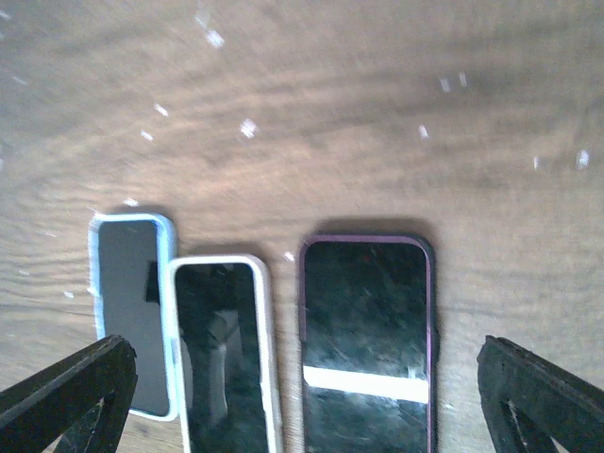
pixel of the purple-rimmed dark case = <368, 340>
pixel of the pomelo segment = Pomelo segment not visible.
d(the point at <433, 439>, the point at <531, 209>) (cm) = 13
